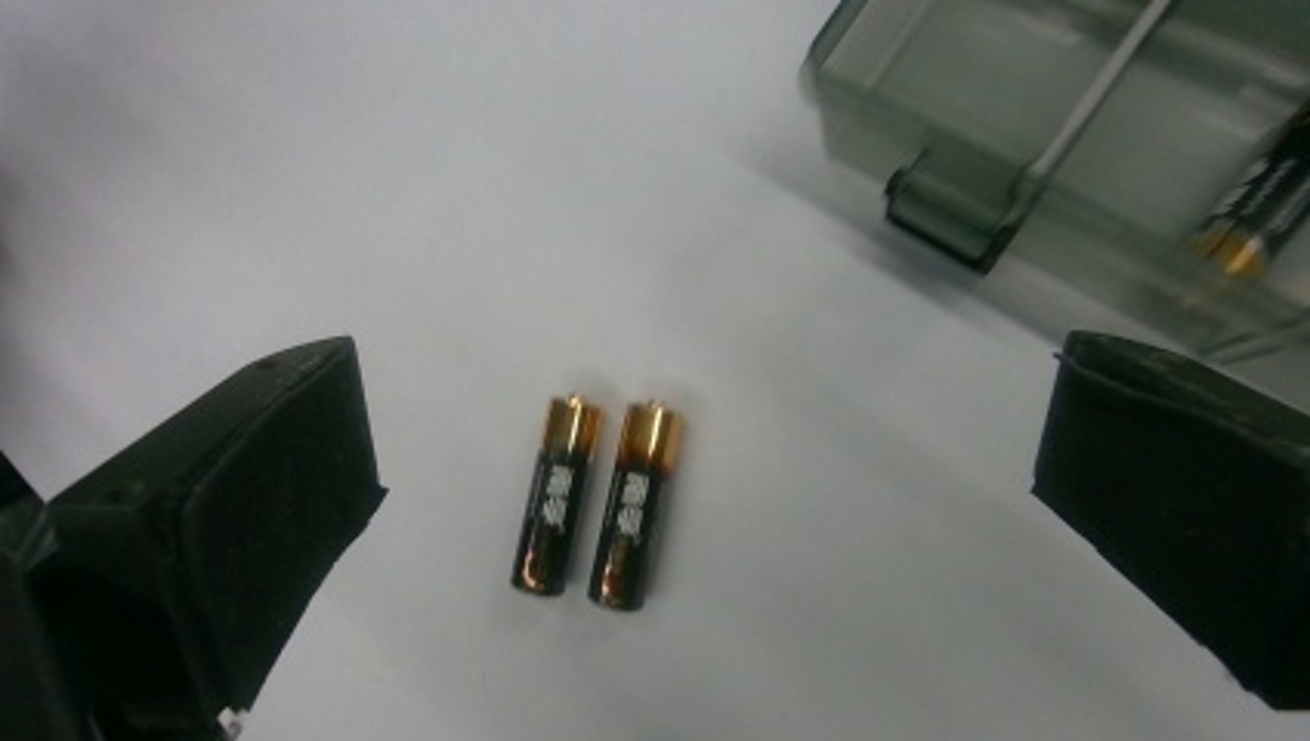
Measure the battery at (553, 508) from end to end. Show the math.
Real size ≈ 4.9 cm
Endpoints: (535, 590), (578, 397)
Size in the image = √((578 - 535)² + (590 - 397)²) = 198 px
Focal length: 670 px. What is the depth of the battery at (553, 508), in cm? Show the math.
Depth = focal length × real size / size in the image = 670 × 4.9 / 198 = 16.6 cm
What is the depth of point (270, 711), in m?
0.197
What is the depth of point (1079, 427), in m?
0.081
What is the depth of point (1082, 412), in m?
0.080
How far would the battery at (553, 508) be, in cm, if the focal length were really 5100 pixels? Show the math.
Depth = focal length × real size / size in the image = 5100 × 4.9 / 198 = 126.2 cm
